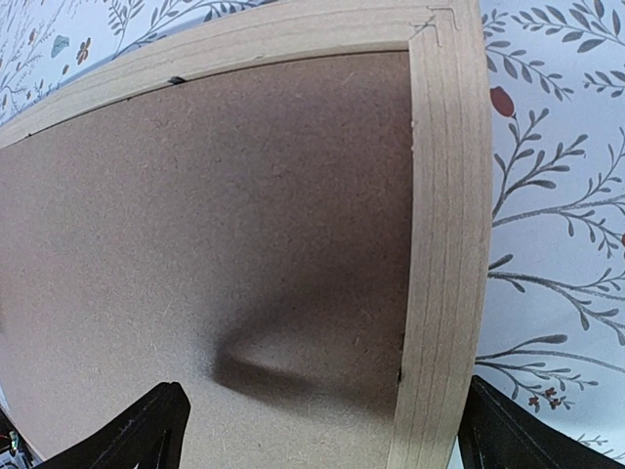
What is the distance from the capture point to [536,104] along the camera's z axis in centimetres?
7.8

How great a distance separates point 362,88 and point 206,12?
84 millimetres

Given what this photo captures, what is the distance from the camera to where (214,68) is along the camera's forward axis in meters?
0.095

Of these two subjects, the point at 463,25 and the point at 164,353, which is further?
the point at 164,353

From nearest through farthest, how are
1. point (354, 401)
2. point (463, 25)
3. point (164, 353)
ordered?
point (463, 25), point (354, 401), point (164, 353)

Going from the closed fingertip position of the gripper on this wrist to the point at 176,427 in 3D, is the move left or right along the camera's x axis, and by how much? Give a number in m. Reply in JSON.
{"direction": "left", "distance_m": 0.045}

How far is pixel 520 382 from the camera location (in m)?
0.087

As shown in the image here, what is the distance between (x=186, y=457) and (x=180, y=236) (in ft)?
0.340

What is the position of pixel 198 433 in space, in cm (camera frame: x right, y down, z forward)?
(-4.8, 8.3, 11.5)

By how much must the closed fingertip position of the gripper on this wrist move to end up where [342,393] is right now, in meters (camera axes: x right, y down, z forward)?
(0.007, -0.003, 0.000)

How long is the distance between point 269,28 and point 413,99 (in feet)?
0.160

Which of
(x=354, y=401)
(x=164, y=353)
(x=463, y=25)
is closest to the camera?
(x=463, y=25)

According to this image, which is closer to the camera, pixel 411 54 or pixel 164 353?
pixel 411 54

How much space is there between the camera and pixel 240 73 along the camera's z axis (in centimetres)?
9.5

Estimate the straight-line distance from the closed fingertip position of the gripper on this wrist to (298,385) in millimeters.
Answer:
9

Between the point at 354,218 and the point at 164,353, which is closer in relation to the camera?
the point at 354,218

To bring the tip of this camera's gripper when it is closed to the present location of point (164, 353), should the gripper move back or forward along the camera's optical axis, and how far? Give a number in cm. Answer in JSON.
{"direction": "forward", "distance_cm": 2.2}

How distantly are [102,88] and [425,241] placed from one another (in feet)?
0.459

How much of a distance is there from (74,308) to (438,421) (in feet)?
0.548

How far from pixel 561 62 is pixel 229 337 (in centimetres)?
13.8

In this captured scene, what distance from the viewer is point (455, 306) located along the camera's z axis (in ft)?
0.258

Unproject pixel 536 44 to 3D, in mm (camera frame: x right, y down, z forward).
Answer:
(68, -57, 75)

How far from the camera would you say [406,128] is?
0.271 ft

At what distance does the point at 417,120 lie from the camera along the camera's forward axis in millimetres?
78

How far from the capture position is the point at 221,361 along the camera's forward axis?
10.6cm

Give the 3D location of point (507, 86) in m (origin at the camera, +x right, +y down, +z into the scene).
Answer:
(0.057, -0.043, 0.080)

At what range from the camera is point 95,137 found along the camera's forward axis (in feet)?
0.394
